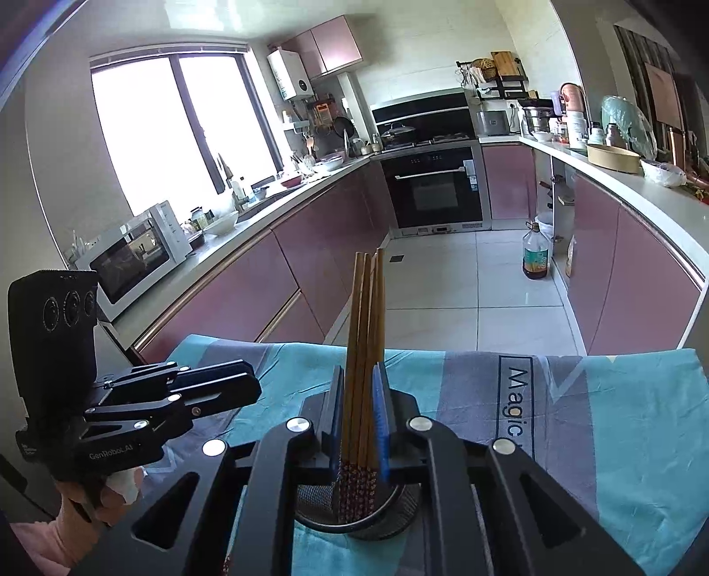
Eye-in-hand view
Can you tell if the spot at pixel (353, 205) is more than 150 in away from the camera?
no
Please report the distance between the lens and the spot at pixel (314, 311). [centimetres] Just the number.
132.1
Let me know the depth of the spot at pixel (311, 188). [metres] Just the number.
1.292
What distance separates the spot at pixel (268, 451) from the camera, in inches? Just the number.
2.4
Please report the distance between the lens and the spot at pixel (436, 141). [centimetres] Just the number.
176.9
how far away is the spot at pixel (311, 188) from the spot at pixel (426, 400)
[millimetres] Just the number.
1282
